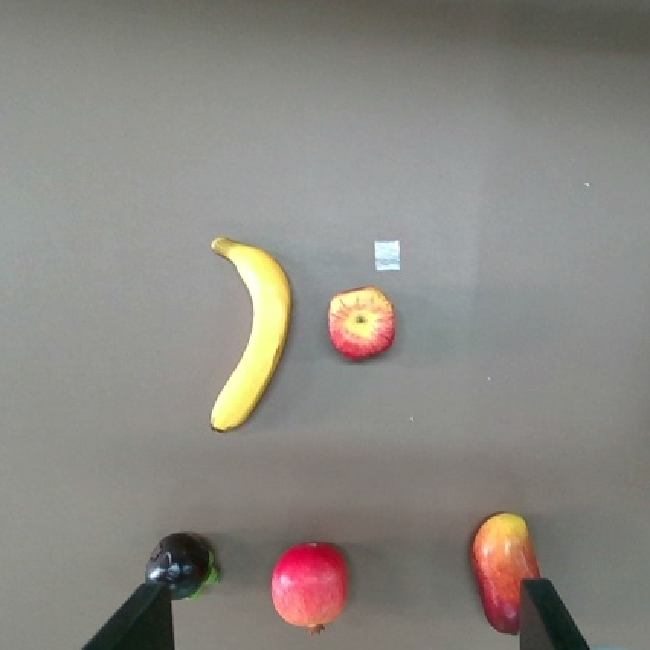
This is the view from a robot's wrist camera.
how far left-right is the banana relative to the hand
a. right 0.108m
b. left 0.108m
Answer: b
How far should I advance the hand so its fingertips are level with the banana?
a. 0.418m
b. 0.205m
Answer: a
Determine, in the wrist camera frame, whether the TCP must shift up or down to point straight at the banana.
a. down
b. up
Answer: b
